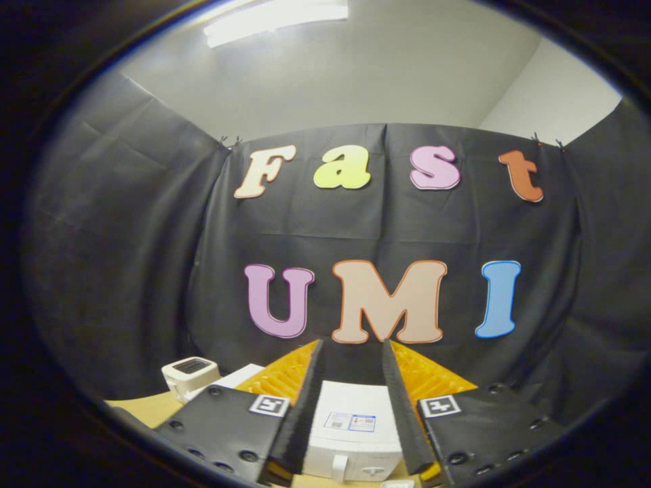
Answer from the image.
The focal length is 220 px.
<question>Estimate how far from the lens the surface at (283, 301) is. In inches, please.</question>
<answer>It's about 30.2 in away.</answer>
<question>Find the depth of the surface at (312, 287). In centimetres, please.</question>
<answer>About 73.0 cm.</answer>
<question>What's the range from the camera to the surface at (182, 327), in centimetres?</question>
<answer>Estimated at 82.7 cm.</answer>
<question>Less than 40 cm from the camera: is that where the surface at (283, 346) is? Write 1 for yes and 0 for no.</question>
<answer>0</answer>
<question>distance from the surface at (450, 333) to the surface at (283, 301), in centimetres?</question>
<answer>Close to 58.1 cm.</answer>
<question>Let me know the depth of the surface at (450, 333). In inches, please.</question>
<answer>22.0 in.</answer>
